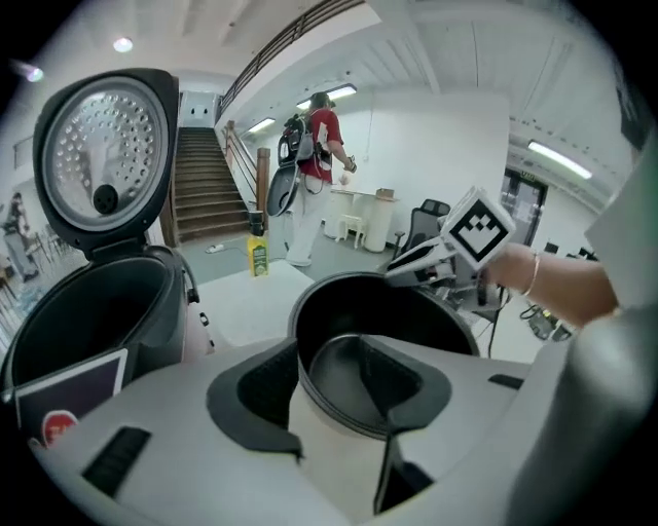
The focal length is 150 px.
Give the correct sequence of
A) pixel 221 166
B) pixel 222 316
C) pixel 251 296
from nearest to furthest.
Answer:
pixel 222 316, pixel 251 296, pixel 221 166

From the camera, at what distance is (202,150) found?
2.594 metres

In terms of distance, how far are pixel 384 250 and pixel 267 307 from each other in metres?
2.188

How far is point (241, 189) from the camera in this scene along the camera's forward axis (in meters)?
2.688

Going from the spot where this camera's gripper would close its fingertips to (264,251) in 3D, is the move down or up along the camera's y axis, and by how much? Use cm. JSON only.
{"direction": "up", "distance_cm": 8.3}

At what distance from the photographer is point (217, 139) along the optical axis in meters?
3.108

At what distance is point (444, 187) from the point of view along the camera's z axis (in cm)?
167.2

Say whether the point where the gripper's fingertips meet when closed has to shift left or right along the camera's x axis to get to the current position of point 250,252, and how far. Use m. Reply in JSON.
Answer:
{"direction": "left", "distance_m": 0.207}

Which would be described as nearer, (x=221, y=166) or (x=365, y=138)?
(x=365, y=138)

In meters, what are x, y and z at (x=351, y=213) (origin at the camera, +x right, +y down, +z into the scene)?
(0.346, -0.814, 2.479)

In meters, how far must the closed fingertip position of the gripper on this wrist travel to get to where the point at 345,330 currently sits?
0.176

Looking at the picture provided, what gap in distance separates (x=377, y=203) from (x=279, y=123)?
3.527m

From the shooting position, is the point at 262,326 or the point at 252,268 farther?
the point at 252,268

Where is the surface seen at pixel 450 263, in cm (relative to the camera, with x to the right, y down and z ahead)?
(16.1, 0.1, 17.8)

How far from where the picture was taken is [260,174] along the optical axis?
2043mm

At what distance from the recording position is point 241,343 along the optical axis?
0.825 feet

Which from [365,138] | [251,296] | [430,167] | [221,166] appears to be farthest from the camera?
[221,166]

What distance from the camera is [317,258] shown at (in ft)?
5.906

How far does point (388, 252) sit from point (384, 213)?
585mm

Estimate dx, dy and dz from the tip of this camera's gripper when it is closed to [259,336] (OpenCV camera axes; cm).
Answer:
(-14.7, 9.3, 16.4)

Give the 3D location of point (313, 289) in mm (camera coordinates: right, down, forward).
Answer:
(-24, 38, 219)

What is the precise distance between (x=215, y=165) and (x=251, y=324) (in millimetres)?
3961

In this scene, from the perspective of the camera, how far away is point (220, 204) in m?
2.196

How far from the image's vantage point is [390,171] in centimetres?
207.2

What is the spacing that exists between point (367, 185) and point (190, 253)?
269.2cm

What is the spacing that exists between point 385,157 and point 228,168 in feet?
10.441
